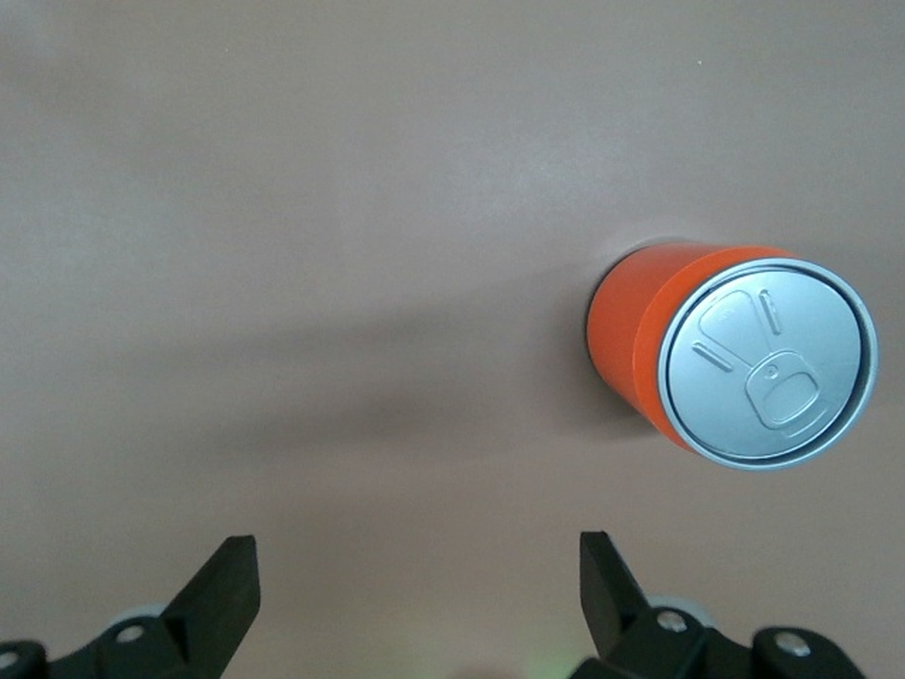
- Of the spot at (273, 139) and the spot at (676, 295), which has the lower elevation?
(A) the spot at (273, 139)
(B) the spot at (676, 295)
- A
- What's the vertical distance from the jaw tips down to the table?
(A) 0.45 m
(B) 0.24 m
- A
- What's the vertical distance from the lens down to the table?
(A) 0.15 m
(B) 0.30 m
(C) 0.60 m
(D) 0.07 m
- C
